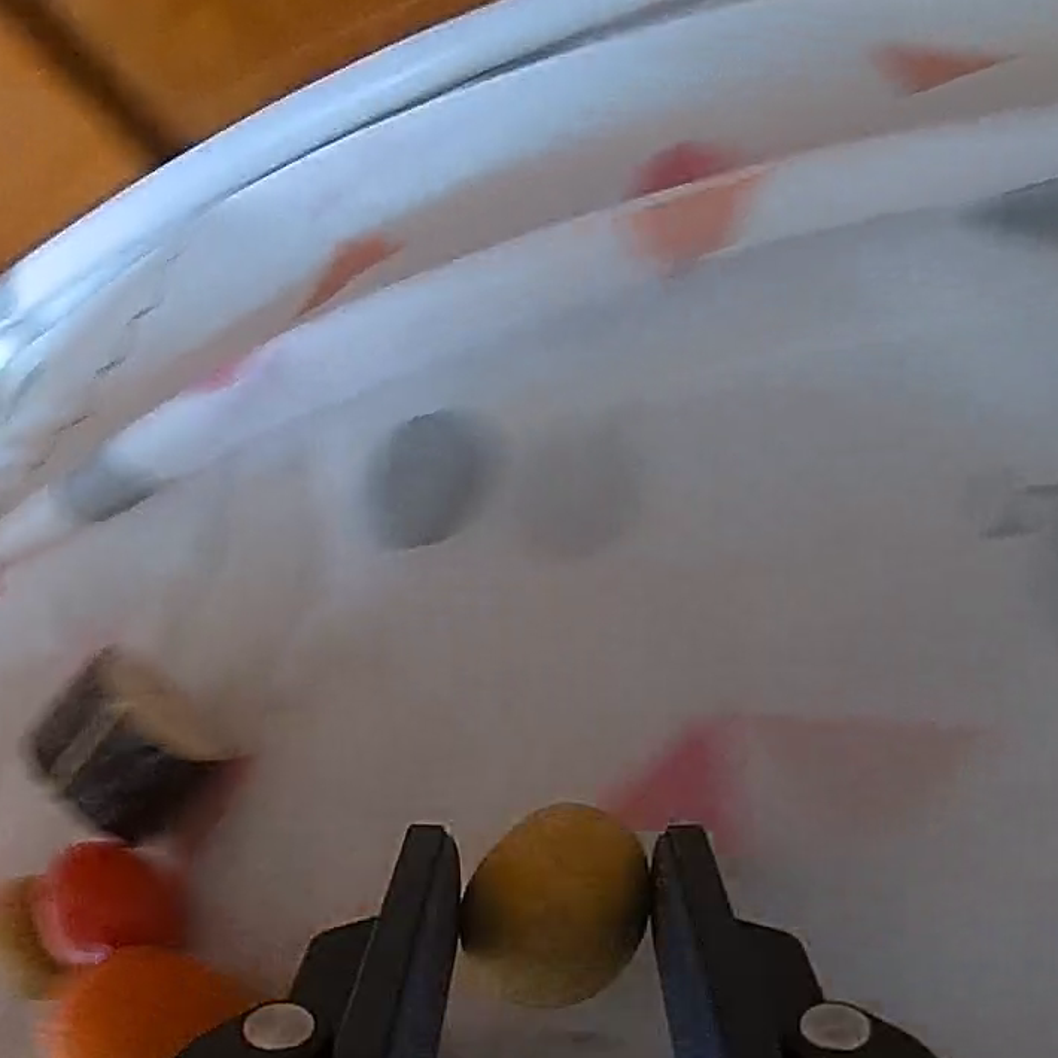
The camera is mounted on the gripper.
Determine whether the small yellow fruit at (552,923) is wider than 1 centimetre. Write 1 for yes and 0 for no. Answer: 1
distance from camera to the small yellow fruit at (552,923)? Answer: Around 11.0 centimetres.
